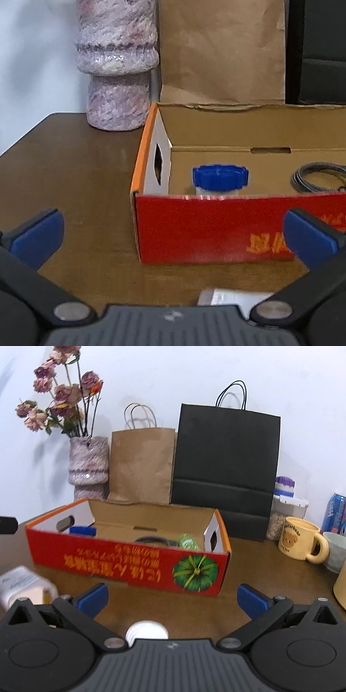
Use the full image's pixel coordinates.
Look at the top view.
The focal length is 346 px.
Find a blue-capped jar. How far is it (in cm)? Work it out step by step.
Position in the image: (219, 180)
Opposite edges: (192, 178), (248, 178)
Size in the image = 248 - 192 = 56 px
Real size ≈ 5.4 cm
Distance = focal length · real size / size in the image = 346 · 5.4 / 56 = 33.4 cm
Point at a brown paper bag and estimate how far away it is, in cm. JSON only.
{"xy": [219, 33], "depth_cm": 52.9}
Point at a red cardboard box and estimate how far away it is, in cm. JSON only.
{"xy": [215, 225], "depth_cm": 25.2}
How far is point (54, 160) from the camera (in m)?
0.45
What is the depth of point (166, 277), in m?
0.26
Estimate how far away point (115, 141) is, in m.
0.52
